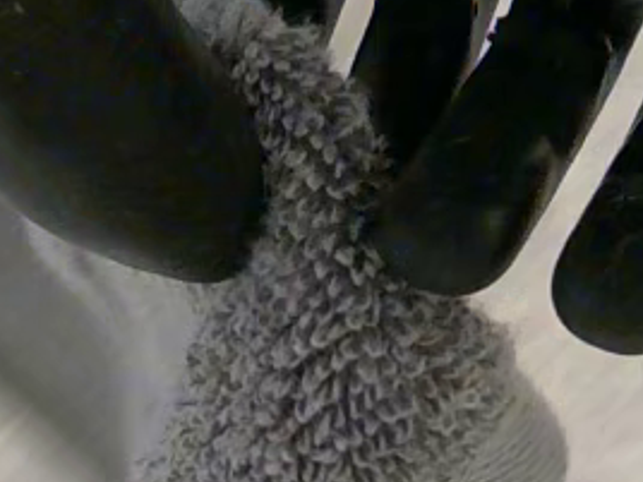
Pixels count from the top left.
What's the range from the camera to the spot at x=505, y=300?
~0.589 m
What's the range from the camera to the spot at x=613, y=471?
~0.549 m
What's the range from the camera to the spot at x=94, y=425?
~0.655 m
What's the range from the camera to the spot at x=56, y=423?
~0.664 m
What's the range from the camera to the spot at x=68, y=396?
~0.665 m
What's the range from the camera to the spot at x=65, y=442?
~0.659 m
